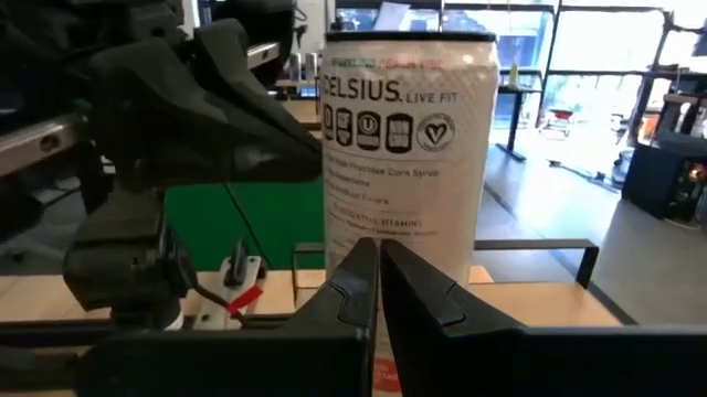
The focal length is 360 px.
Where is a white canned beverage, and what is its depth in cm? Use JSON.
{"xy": [411, 81], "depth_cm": 9.2}
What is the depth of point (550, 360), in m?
0.035
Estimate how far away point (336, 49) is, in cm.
9.8
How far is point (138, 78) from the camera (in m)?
0.122
